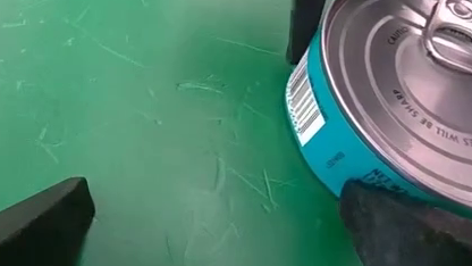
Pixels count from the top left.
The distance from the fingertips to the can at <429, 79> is 6.6 centimetres.
